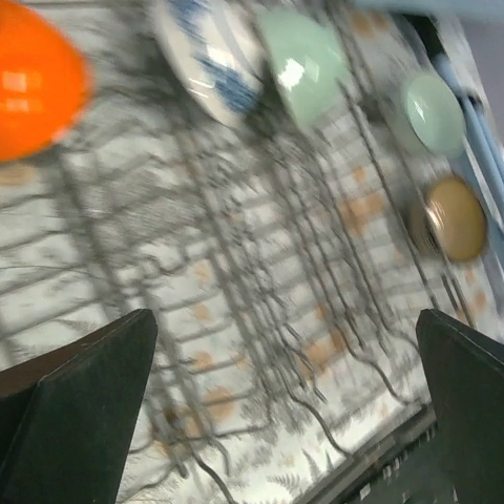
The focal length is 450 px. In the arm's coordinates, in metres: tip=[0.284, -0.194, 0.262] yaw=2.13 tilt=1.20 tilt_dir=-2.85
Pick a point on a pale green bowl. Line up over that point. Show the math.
Pale green bowl: at (303, 47)
Where the gripper would land: (111, 345)
Gap right in the image ≈ 0.108 m
Gap up in the image ≈ 0.246 m
Image right, in the arm's axes = (cos(yaw), sin(yaw)) = (cos(2.13), sin(2.13)) = (-0.531, 0.848)
Image up, in the arm's axes = (-sin(yaw), cos(yaw)) = (-0.848, -0.531)
Move = gap right × image right + gap up × image up = 0.108 × (-0.531, 0.848) + 0.246 × (-0.848, -0.531) = (-0.266, -0.039) m
Goal = tip + move = (0.284, -0.194) + (-0.266, -0.039) = (0.018, -0.233) m
Distance to move = √((-0.266)² + (-0.039)²) = 0.269 m
Already lined up (within 0.02 m)? 0.269 ≥ 0.02, so no
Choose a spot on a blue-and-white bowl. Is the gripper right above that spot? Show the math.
Blue-and-white bowl: at (208, 39)
Where the gripper would land: (111, 345)
Gap right in the image ≈ 0.025 m
Gap up in the image ≈ 0.221 m
Image right, in the arm's axes = (cos(yaw), sin(yaw)) = (cos(2.13), sin(2.13)) = (-0.531, 0.848)
Image up, in the arm's axes = (-sin(yaw), cos(yaw)) = (-0.848, -0.531)
Move = gap right × image right + gap up × image up = 0.025 × (-0.531, 0.848) + 0.221 × (-0.848, -0.531) = (-0.201, -0.096) m
Goal = tip + move = (0.284, -0.194) + (-0.201, -0.096) = (0.083, -0.290) m
Distance to move = √((-0.201)² + (-0.096)²) = 0.223 m
Lined up (within 0.02 m)? 0.223 ≥ 0.02, so no
